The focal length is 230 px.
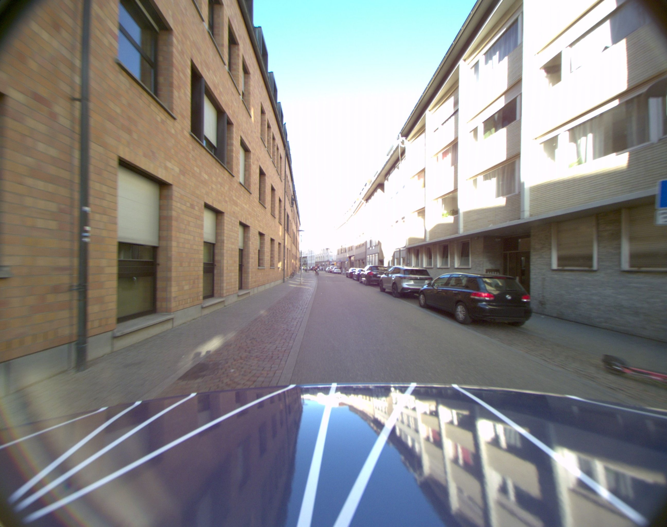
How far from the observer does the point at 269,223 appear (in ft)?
51.6

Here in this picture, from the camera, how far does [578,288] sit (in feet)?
22.2

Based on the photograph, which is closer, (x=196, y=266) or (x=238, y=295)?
(x=196, y=266)

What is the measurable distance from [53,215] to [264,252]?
37.3 ft

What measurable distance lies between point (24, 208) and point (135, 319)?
10.4 ft

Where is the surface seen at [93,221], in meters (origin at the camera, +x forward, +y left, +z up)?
(3.82, 3.94, 0.72)

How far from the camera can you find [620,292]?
5.79m

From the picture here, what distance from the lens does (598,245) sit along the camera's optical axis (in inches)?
247

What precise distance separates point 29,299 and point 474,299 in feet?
26.9

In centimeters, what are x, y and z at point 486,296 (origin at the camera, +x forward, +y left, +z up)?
(606, -393, -79)

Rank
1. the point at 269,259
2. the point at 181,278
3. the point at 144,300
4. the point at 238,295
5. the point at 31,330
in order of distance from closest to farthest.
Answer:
the point at 31,330, the point at 144,300, the point at 181,278, the point at 238,295, the point at 269,259

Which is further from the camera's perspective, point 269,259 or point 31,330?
point 269,259

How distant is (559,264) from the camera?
7.47 metres

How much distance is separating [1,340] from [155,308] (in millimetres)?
2934

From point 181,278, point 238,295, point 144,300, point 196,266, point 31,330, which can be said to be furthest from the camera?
point 238,295

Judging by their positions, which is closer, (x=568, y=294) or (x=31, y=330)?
(x=31, y=330)

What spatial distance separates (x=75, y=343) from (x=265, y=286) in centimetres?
1155

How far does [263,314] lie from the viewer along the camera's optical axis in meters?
8.43

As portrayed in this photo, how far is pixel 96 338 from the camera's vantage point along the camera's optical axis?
3880 mm

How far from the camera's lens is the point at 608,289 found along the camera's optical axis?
238 inches

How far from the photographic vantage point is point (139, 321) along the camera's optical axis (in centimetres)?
527

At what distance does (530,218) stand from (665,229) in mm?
4674

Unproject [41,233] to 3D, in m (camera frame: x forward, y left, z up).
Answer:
(3.13, 3.93, 0.44)
